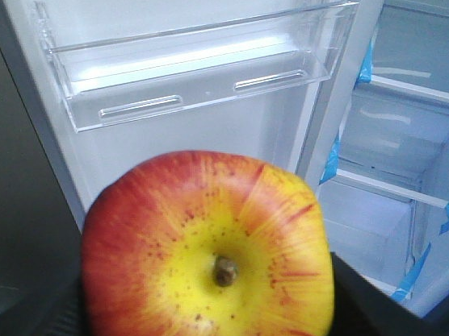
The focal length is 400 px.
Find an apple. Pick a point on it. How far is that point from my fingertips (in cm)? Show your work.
Where the fingertips would meet: at (214, 278), depth ≈ 12.0 cm
Apple: at (205, 240), depth ≈ 9.6 cm
Ahead = object depth - fingertip depth = 9.6 - 12.0 = -2.4 cm
Right of the fingertips ≈ -0.2 cm
Down from the fingertips ≈ -1.5 cm
Straight-line distance = √(ahead² + right² + down²) = √((-2.4)² + (-0.2)² + (-1.5)²) = 2.8 cm
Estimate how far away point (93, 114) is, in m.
0.38
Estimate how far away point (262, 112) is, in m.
0.56
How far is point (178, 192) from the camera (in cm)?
9.6
